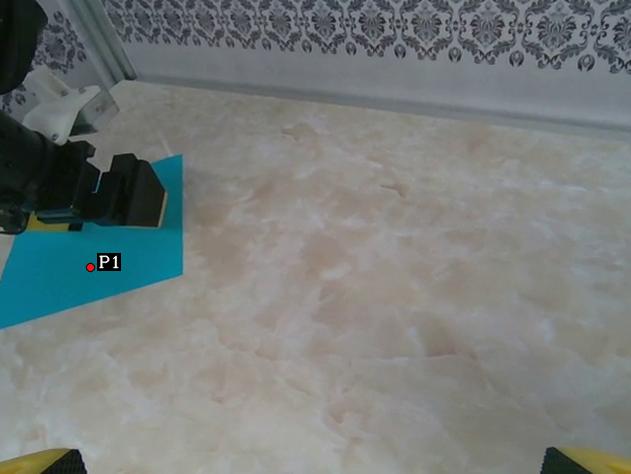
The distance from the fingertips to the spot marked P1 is 42.8 centimeters.
